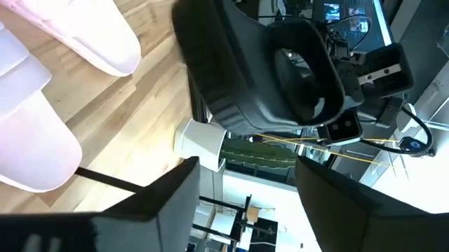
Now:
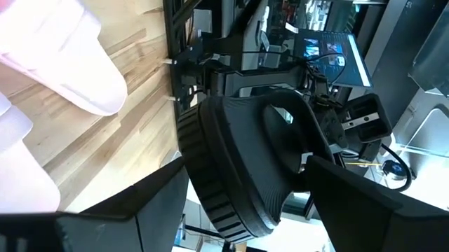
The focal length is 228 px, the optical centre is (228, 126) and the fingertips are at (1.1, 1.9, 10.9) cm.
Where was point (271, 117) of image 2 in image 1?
[284, 64]
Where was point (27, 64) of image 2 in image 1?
[41, 14]
